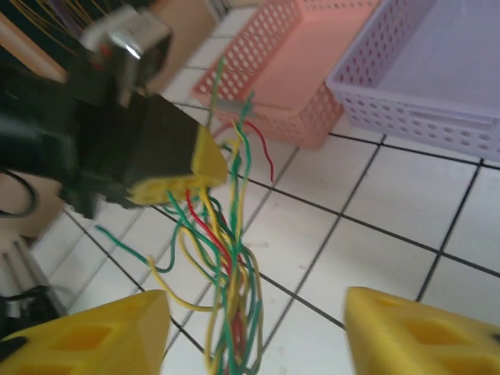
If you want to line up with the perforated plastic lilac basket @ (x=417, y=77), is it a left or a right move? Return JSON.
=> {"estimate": "right"}
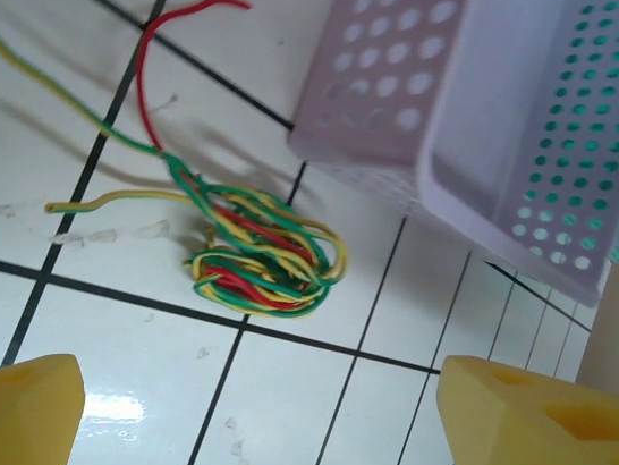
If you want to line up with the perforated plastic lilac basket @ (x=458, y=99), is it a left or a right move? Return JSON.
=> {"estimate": "right"}
